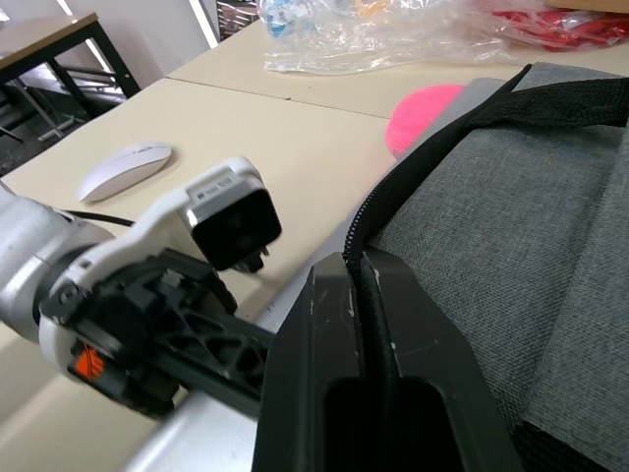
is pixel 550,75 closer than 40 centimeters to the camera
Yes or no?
Yes
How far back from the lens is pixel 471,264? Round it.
Approximately 10 centimeters
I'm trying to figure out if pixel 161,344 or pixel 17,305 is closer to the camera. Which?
Pixel 161,344
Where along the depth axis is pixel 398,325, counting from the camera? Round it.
Approximately 6 centimeters
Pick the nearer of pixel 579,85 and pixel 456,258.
Pixel 456,258
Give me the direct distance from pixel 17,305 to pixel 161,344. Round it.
Approximately 8 centimeters
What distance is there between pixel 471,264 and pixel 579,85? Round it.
Approximately 9 centimeters
